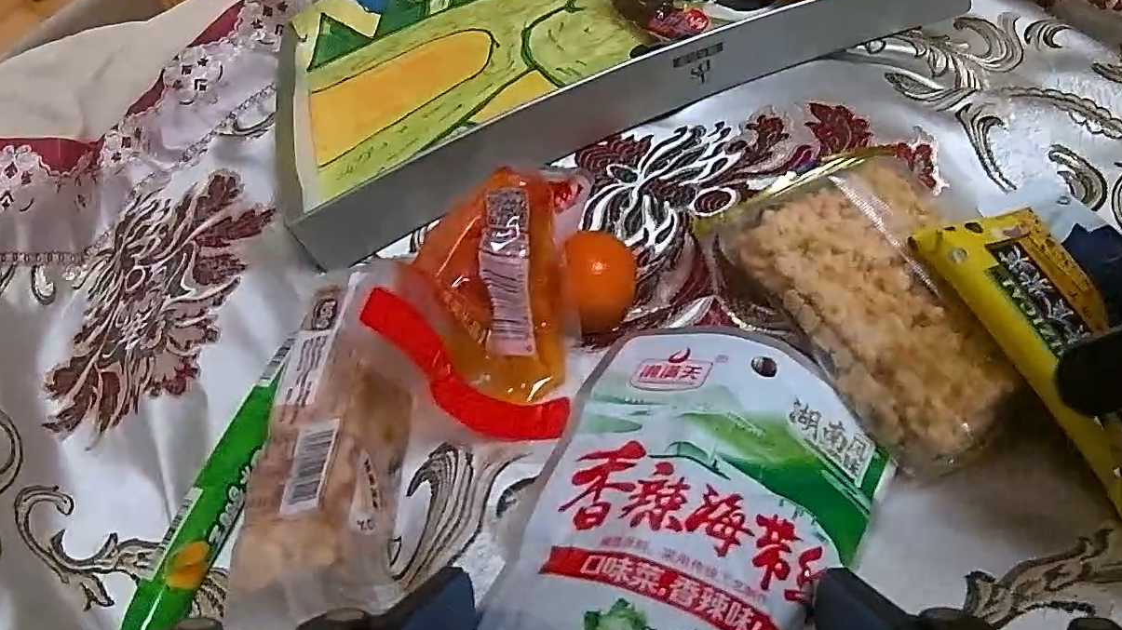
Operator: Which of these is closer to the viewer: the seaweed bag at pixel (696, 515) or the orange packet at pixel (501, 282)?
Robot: The closer one is the seaweed bag.
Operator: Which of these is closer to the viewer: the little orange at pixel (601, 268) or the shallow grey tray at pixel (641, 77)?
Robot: The closer one is the little orange.
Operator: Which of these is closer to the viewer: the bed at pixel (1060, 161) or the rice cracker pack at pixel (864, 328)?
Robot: The closer one is the rice cracker pack.
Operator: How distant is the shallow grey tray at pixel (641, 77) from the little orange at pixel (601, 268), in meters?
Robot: ~0.104 meters
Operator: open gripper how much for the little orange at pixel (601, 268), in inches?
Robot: 0.9 inches or so.
